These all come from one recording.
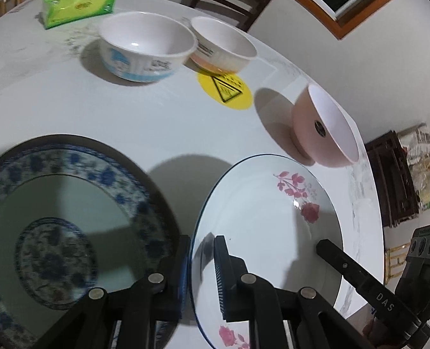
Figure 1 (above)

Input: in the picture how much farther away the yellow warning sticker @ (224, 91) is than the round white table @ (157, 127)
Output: 8.0 cm
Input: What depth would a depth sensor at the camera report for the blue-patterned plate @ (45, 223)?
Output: 10.6 cm
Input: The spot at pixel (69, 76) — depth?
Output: 16.6 cm
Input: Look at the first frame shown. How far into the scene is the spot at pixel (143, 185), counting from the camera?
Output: 14.4 cm
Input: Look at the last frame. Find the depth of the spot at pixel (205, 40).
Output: 21.1 cm
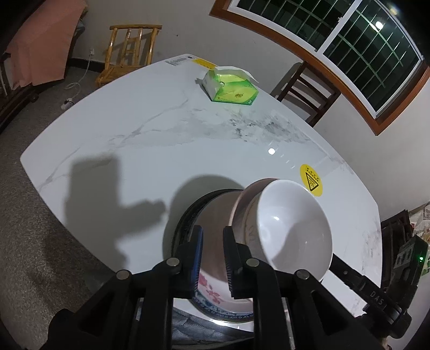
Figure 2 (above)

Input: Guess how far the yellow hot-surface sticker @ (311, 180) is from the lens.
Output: 39.2 cm
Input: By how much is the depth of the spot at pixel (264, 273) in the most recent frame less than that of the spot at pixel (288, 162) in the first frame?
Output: 9.9 cm
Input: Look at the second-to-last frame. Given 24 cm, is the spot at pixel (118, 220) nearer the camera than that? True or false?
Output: true
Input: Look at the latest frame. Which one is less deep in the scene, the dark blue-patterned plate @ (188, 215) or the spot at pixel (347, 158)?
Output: the dark blue-patterned plate @ (188, 215)
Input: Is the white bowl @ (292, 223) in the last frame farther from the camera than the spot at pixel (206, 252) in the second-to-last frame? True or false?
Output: true
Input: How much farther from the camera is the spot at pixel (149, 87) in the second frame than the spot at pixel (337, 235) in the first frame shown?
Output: 18.1 cm
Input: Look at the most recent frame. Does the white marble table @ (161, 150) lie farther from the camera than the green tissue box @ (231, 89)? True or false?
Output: false
